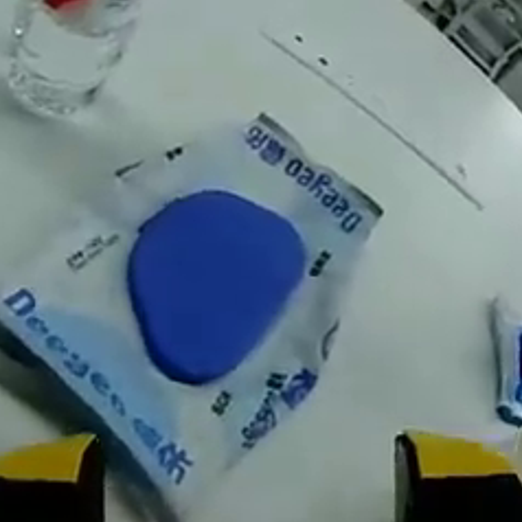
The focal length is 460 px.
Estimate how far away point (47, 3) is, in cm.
16.4
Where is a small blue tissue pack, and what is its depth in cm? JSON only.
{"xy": [180, 312], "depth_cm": 19.1}
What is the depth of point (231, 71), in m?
0.329
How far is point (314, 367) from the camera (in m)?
0.221
